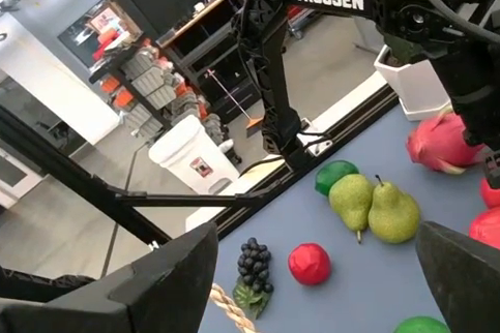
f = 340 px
With 200 mm more along my pointing direction, would I still be short of the round red apple near (309,262)? Return a boolean. True
How far up or down in the gripper frame must the TCP shift to be aligned with the round red apple near (309,262)? 250 mm down.
